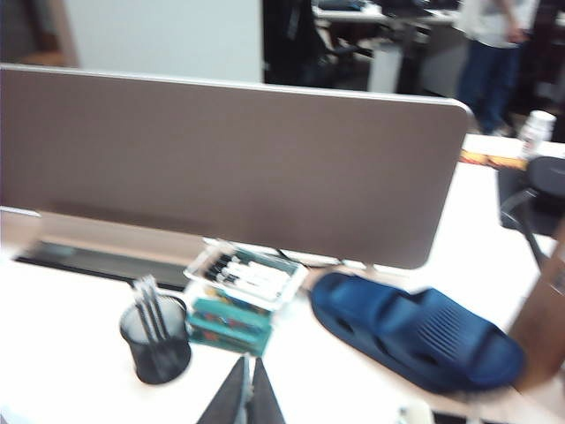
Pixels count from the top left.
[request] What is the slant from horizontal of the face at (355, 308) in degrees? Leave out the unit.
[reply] 27
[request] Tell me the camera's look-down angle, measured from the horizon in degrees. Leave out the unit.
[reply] 36
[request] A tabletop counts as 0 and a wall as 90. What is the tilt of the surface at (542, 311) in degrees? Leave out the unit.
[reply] 88
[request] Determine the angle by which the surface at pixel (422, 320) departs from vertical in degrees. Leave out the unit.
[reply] 53
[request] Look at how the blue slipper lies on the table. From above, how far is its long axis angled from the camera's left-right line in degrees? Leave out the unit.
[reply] 40
